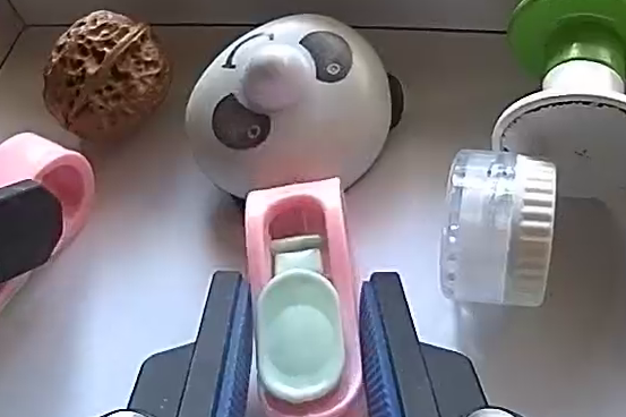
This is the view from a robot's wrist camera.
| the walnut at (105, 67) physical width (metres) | 0.031 |
